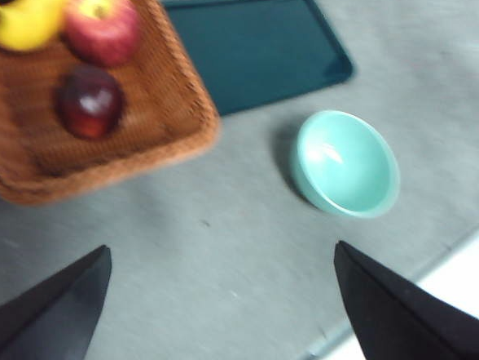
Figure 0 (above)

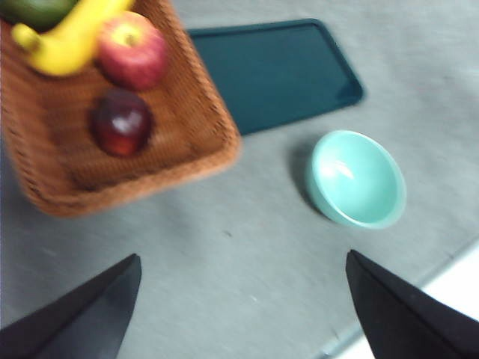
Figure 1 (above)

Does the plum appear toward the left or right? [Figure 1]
Left.
